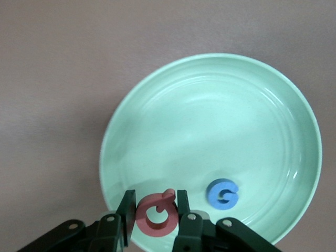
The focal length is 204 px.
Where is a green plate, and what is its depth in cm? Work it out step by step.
Pixel: (210, 105)
Edges: (111, 119), (321, 163)
Size in the image = √((321 - 111)² + (163 - 119)²) = 215 px
True size ≈ 18.8 cm
Depth = focal length × true size / size in the image = 204 × 18.8 / 215 = 17.8 cm
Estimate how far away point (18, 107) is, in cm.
18.6
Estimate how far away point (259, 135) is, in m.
0.196
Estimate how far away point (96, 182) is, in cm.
20.1
